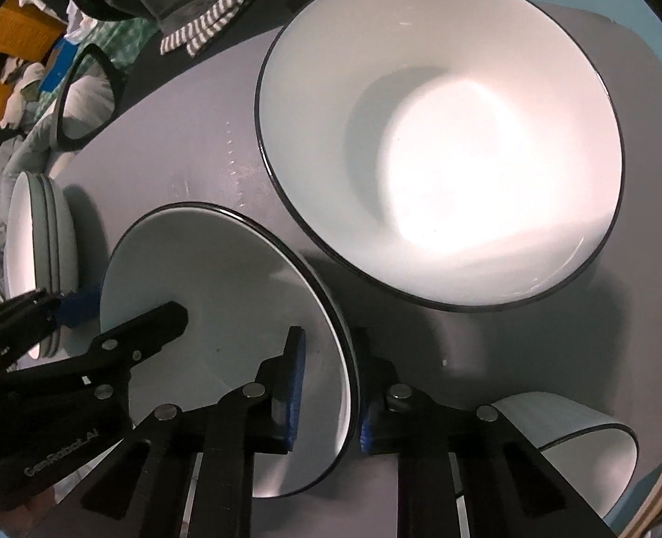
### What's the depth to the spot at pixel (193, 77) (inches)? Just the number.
5.6

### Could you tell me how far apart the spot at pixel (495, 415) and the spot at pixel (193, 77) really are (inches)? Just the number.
9.0

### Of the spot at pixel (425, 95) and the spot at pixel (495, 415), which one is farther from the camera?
spot at pixel (425, 95)

